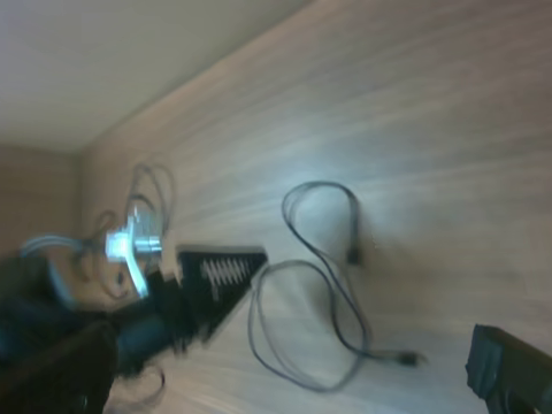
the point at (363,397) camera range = 0.387 m.
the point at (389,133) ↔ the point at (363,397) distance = 0.277 m.
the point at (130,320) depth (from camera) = 0.300 m.
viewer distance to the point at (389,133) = 0.375 m.
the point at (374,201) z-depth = 0.385 m.
